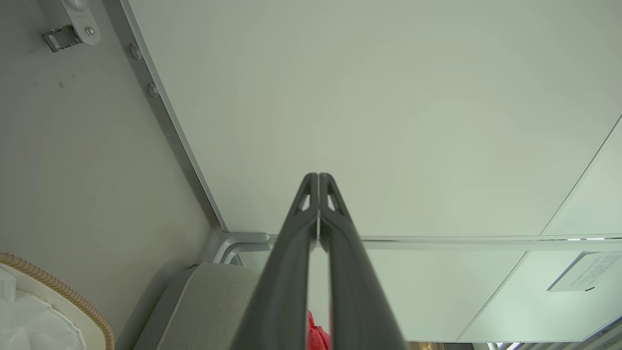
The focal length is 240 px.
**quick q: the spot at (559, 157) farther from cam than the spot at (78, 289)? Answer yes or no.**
Yes

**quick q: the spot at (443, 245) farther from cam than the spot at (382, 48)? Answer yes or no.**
Yes

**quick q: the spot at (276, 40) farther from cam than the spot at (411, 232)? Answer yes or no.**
No

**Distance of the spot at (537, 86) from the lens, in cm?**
48.5 centimeters

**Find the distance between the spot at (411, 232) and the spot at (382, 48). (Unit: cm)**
60.2 centimeters

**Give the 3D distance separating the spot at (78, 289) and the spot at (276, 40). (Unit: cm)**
64.0 centimeters

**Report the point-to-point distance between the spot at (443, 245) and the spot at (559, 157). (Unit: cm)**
41.7 centimeters

